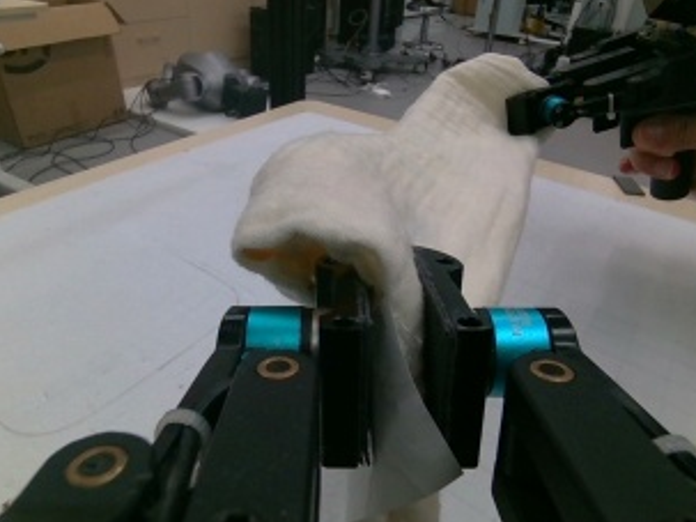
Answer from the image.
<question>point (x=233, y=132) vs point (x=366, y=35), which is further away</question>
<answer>Point (x=366, y=35).</answer>
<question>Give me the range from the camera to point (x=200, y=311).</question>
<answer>30.6 centimetres.</answer>
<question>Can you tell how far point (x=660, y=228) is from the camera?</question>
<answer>43.8 centimetres.</answer>
